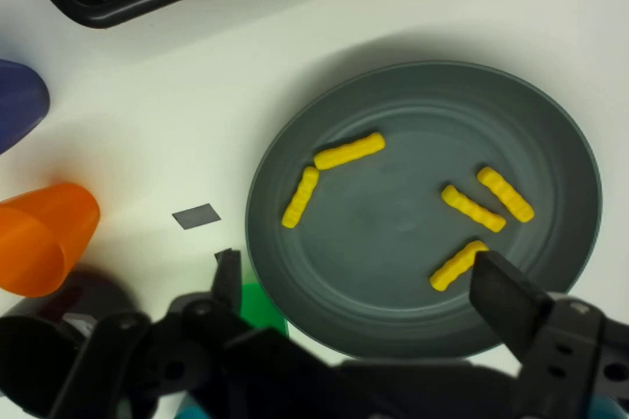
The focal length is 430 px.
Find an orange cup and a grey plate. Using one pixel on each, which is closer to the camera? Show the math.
Orange cup: at (29, 231), depth ~ 37.4 cm
Grey plate: at (462, 118), depth ~ 31.1 cm
Depths: 31.1 < 37.4
Closer: grey plate
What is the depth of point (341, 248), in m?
0.367
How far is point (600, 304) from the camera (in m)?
0.369
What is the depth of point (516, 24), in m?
0.288
